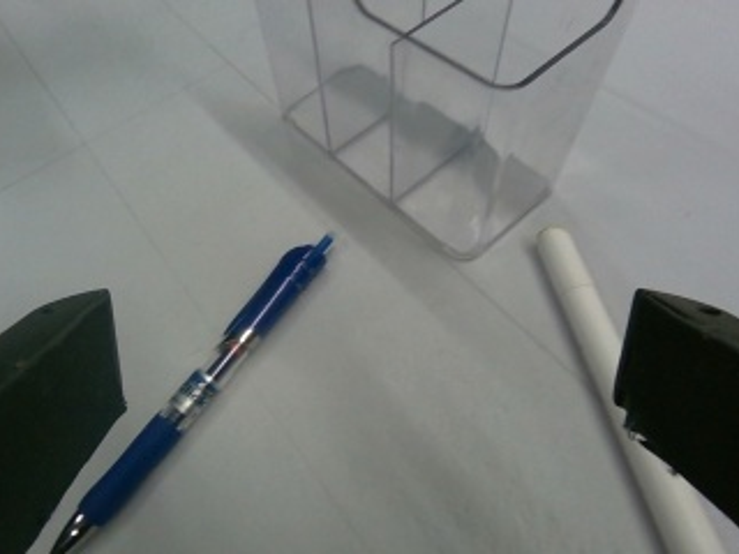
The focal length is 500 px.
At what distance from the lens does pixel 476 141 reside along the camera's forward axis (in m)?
0.152

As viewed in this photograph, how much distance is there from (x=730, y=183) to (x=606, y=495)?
0.145m

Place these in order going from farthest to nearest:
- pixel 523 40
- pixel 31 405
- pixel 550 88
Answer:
1. pixel 523 40
2. pixel 550 88
3. pixel 31 405

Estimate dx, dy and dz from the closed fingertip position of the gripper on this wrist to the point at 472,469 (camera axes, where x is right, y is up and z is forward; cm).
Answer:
(3.6, -5.7, 5.5)

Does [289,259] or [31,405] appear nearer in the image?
[31,405]

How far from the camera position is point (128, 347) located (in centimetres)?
19.3

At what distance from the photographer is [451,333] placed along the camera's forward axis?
19.2 cm

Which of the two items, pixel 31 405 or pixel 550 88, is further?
pixel 550 88

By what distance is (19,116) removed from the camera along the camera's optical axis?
26.4 centimetres

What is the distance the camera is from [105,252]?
0.216 meters

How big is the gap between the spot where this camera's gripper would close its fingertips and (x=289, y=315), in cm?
9.1

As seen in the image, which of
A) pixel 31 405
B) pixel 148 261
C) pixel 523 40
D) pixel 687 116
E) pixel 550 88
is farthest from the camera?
pixel 687 116

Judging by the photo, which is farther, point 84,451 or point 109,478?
point 109,478

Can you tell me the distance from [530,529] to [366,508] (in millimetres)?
50

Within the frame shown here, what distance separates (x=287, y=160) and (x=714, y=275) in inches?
7.18

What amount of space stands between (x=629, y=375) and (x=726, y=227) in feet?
0.524

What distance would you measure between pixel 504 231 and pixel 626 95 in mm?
105

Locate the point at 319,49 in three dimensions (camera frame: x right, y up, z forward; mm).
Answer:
(-19, 85, 187)

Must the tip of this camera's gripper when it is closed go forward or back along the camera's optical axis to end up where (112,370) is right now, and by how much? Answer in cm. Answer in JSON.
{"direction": "back", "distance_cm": 3.0}

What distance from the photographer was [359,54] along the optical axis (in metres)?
0.169

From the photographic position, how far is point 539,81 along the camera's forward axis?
0.137m

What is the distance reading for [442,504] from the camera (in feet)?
0.534

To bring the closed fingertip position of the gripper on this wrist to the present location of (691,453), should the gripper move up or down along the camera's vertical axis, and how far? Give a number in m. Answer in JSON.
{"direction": "down", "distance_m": 0.020}

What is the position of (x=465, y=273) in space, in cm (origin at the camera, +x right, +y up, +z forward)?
(3.7, 0.1, 20.5)

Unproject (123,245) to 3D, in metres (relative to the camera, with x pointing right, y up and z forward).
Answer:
(-0.112, 0.014, 0.218)

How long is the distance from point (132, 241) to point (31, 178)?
77 mm

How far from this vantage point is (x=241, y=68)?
276mm
